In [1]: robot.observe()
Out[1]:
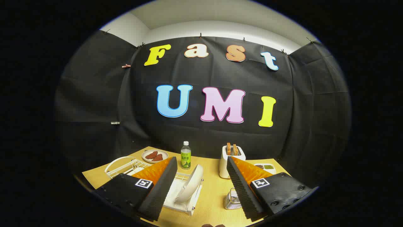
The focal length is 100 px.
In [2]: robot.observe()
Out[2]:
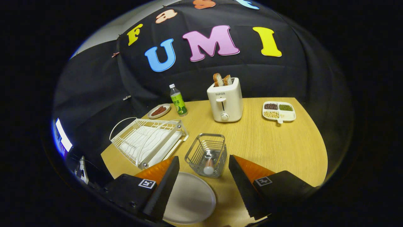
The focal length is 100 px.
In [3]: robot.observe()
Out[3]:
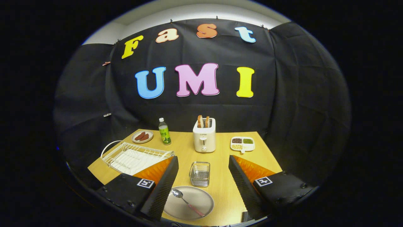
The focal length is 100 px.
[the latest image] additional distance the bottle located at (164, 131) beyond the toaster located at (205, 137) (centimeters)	9.7
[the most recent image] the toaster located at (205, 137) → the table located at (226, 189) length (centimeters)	31.2
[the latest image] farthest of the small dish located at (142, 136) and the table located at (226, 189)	small dish
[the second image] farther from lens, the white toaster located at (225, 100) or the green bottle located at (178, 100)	green bottle
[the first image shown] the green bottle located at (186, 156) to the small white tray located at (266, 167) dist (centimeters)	54.5
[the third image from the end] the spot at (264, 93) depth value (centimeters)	77.0
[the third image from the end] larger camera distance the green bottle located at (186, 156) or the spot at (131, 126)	spot at (131, 126)
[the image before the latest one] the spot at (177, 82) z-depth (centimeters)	76.2
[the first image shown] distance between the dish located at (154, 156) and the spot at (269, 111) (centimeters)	100.8
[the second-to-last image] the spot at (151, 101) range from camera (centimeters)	101.3
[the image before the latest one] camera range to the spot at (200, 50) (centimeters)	55.1
